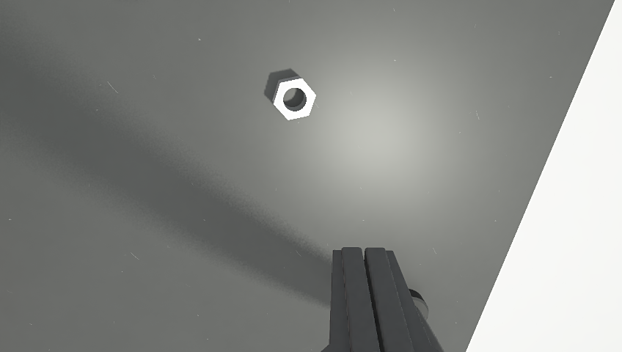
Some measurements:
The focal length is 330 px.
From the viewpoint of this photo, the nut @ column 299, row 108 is 13 inches away.
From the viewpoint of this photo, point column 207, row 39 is 12 inches away.
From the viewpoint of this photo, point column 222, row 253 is 16 inches away.
